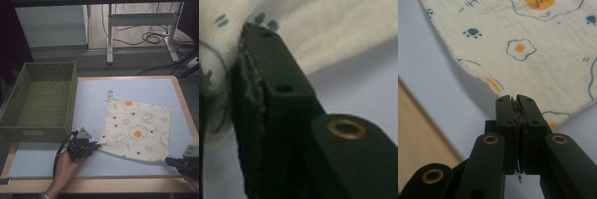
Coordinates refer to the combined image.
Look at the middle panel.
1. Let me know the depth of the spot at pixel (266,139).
About 83 mm
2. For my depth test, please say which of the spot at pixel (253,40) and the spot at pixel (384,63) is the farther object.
The spot at pixel (384,63)
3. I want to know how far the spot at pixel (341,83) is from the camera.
About 137 mm
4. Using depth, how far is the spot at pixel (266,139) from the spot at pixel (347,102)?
About 58 mm
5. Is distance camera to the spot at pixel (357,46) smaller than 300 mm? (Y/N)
Y
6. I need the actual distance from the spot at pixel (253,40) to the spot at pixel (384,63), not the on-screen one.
About 61 mm
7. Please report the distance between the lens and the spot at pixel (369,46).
About 143 mm
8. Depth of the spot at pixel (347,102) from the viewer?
About 137 mm
